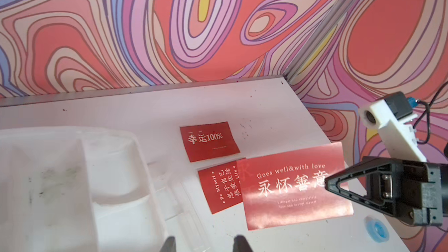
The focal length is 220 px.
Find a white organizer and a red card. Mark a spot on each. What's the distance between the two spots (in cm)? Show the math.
White organizer: pixel (27, 230), depth ≈ 18.6 cm
Red card: pixel (209, 142), depth ≈ 57.7 cm
Difference across the image ≈ 16.3 cm
Depth difference = 57.7 − 18.6 = 39.1 cm
Total distance = √(difference across the image² + depth difference²) = √(16.3² + 39.1²) = 42.4 cm
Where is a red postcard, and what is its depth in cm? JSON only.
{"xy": [287, 197], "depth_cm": 32.0}
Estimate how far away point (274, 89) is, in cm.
79.9
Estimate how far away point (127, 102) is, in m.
0.56
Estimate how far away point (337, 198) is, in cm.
31.6
